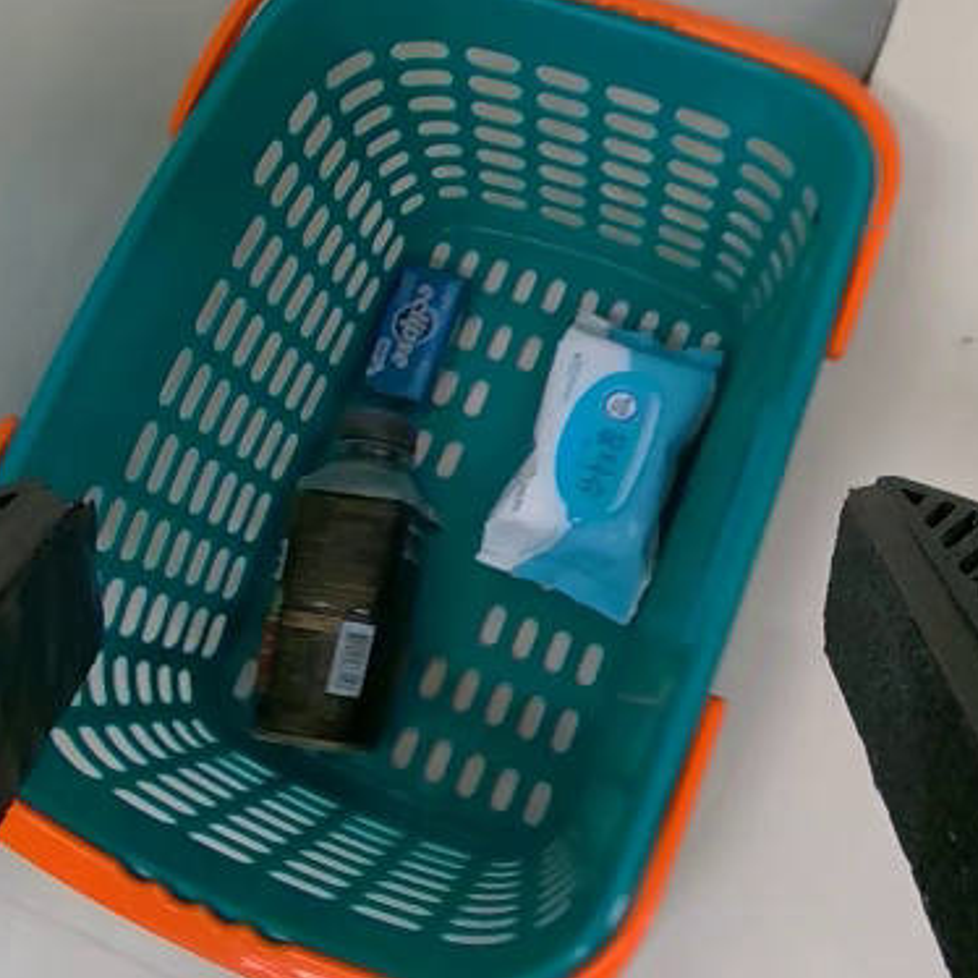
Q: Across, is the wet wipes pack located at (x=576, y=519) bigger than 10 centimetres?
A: nope
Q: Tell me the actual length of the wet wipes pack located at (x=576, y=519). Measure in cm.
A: 13.8 centimetres
